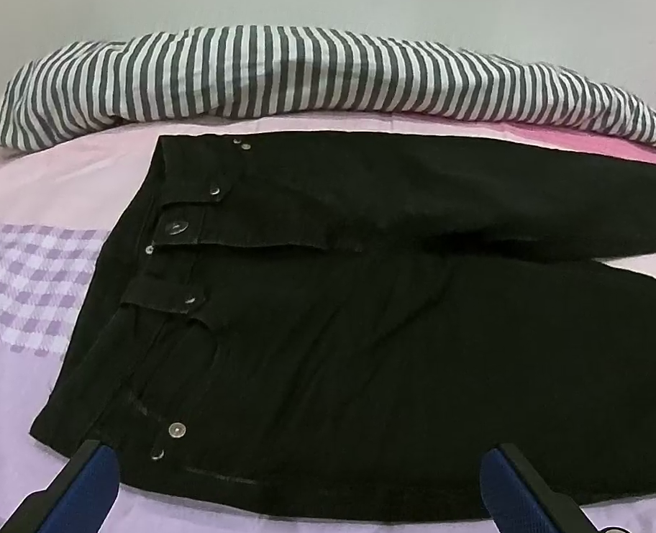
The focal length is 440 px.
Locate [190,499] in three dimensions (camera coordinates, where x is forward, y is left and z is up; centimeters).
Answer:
(19.6, 6.9, -11.8)

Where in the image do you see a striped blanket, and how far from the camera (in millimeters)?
(311,81), 475 millimeters

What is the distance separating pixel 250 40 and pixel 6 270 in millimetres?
356

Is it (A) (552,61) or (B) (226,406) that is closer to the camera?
(B) (226,406)

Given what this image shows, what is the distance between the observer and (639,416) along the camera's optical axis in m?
0.23

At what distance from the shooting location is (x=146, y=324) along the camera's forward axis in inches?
10.54

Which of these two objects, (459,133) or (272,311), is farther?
(459,133)

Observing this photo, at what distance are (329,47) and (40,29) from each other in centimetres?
49.0

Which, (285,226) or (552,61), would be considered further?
(552,61)

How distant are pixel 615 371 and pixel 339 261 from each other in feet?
0.71

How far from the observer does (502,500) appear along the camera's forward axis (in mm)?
89

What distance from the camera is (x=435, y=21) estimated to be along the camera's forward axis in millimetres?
569

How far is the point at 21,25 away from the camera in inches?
20.71

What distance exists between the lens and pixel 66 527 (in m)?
0.07

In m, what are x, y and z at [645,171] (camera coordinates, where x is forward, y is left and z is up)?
(0.490, -0.440, 0.144)

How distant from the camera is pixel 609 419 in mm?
235

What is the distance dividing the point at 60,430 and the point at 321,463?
15.2cm

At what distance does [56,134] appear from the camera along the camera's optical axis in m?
0.47
